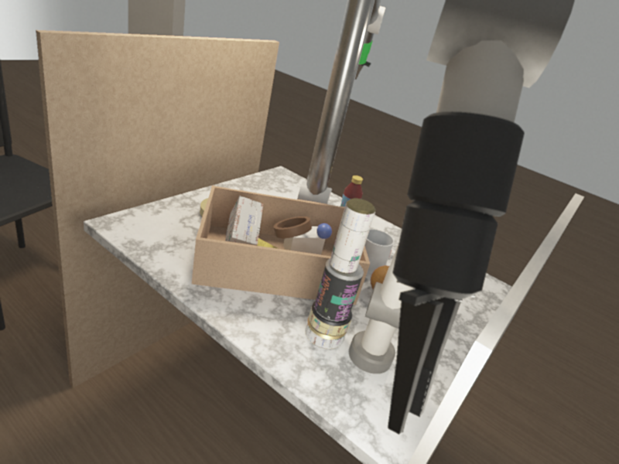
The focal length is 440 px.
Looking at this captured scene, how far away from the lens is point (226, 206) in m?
1.165

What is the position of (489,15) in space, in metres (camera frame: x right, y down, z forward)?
(0.114, -0.137, 0.278)

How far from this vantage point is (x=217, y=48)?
131.6 centimetres

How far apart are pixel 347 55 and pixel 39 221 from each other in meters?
1.936

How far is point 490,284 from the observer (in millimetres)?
1241

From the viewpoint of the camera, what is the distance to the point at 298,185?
5.038ft

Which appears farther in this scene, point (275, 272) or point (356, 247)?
point (275, 272)

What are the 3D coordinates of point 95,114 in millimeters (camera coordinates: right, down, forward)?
(-540, -296, 1113)

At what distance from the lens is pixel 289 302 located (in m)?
0.994

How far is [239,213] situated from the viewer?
3.386 ft

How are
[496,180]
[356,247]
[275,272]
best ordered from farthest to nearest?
[275,272], [356,247], [496,180]

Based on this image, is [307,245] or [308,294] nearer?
[308,294]

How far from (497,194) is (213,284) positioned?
783 mm

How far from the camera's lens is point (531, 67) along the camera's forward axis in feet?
0.951

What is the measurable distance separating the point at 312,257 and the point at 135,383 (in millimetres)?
993

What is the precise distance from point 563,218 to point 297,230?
0.582m

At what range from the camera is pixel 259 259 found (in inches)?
37.54

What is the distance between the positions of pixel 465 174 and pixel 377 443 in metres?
0.595

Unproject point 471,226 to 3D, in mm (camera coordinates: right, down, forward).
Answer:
(105, -3, 285)

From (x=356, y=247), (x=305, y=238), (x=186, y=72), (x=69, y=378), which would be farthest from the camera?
(x=69, y=378)

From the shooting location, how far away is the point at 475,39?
288mm

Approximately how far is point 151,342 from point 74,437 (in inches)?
16.81

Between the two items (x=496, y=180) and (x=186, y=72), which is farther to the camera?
(x=186, y=72)
